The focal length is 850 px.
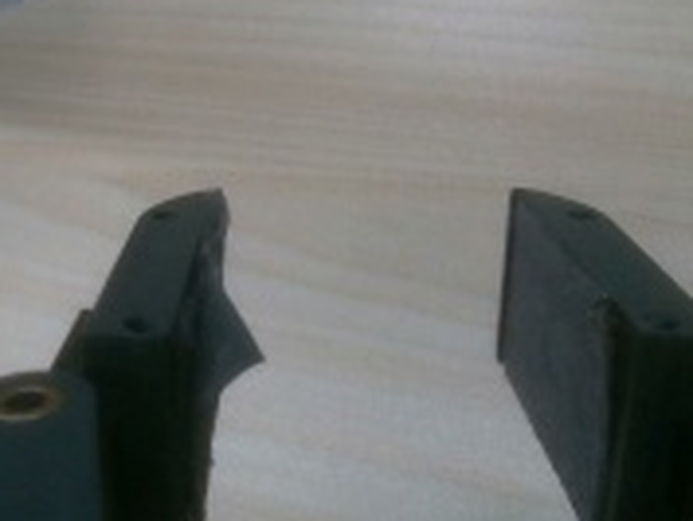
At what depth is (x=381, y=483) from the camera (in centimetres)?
15.3

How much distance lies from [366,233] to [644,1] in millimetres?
85

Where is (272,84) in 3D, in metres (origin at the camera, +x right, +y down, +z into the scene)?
(-0.018, -0.042, 0.199)

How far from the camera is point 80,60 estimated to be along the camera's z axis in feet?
0.693

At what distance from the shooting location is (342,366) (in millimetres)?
164

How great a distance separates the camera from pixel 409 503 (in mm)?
151

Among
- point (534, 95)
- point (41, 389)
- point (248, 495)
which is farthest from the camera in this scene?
point (534, 95)

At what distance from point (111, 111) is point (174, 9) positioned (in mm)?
34

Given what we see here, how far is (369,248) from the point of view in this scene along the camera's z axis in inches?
6.90

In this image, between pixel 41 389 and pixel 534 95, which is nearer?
pixel 41 389

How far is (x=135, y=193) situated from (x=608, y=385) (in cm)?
13.5

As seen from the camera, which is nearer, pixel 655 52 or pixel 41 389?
pixel 41 389

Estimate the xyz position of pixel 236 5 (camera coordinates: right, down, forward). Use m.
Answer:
(-0.028, -0.065, 0.212)

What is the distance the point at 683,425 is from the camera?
7.6cm

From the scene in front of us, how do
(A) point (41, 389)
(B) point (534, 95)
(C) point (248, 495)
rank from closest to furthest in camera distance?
1. (A) point (41, 389)
2. (C) point (248, 495)
3. (B) point (534, 95)

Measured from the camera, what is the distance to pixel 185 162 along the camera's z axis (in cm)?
19.2

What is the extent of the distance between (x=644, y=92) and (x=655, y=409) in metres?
0.123

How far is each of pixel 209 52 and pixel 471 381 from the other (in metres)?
0.103

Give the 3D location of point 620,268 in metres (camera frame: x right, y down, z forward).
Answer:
(0.026, 0.001, 0.084)

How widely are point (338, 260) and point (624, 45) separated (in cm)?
8.0

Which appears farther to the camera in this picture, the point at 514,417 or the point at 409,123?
the point at 409,123

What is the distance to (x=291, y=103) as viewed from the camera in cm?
19.5

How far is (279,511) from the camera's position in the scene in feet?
0.504
